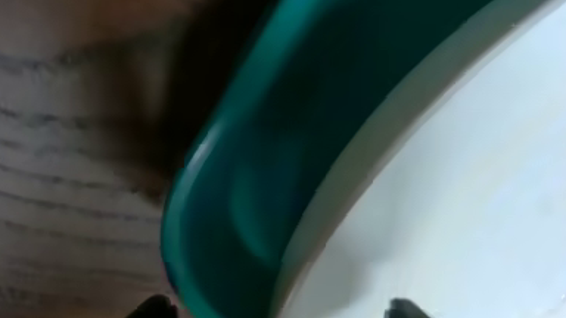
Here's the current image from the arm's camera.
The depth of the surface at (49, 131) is 9 cm.
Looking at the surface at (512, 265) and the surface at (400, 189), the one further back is the surface at (512, 265).
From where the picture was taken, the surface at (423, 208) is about 10 cm away.
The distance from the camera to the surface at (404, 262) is 11 cm.
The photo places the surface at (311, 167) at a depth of 10 cm.
